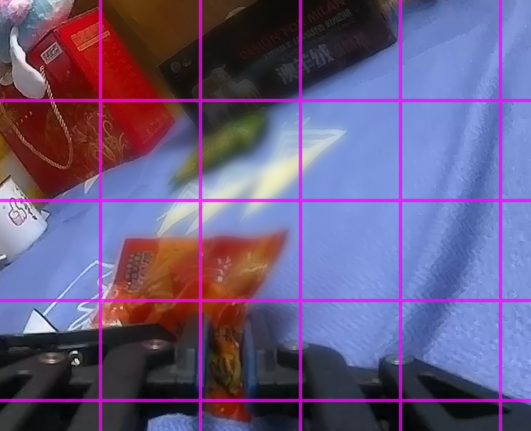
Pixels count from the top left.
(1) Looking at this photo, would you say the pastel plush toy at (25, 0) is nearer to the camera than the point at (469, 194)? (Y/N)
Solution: N
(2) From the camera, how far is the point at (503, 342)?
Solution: about 11.1cm
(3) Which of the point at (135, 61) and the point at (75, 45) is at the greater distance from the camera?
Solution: the point at (135, 61)
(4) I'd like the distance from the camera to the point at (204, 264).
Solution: about 15.3cm
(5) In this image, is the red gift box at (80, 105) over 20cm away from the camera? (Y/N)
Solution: Y
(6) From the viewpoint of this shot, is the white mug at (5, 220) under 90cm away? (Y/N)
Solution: Y
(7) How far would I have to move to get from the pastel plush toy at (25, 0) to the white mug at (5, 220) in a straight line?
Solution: about 24.5cm
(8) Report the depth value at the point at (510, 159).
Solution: about 15.4cm
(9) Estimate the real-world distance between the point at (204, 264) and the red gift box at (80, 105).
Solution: about 41.2cm
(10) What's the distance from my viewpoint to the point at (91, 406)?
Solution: about 6.9cm
